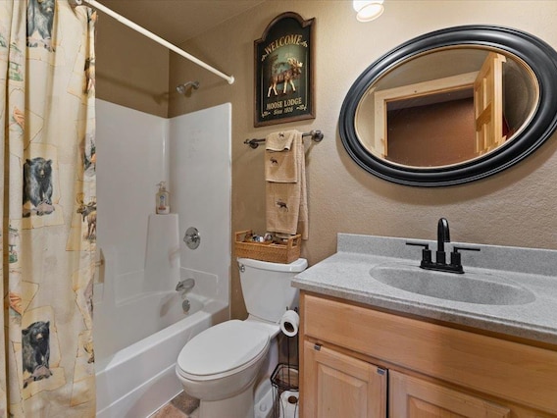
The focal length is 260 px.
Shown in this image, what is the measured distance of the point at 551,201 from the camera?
104 centimetres

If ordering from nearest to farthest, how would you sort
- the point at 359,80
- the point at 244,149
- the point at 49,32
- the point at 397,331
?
the point at 397,331 < the point at 49,32 < the point at 359,80 < the point at 244,149

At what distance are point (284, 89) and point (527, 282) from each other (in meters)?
1.46

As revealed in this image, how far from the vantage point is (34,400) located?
0.94 m

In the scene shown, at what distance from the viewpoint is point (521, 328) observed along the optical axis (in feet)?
2.12

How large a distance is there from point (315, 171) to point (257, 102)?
2.06 feet

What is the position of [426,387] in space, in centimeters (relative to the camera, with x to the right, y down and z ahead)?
(42, 51, 76)

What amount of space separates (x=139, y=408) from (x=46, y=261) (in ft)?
2.93

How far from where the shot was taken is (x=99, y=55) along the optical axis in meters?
1.75

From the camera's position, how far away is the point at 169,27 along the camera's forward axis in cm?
191

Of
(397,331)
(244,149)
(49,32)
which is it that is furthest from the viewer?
(244,149)

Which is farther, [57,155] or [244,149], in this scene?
[244,149]

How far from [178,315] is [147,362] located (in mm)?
650

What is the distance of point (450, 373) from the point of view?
0.73 metres

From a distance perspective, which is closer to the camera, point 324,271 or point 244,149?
point 324,271

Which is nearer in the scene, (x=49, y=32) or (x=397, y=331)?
(x=397, y=331)

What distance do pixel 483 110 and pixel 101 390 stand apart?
2084mm

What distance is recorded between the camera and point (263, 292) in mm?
1434

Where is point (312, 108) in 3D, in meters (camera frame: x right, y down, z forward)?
(0.19, -0.58, 1.50)

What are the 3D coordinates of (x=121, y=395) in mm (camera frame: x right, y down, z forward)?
(-755, 893, 1209)

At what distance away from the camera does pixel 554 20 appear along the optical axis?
1.04 meters

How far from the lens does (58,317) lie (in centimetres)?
99

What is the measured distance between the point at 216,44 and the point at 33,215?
5.38 ft
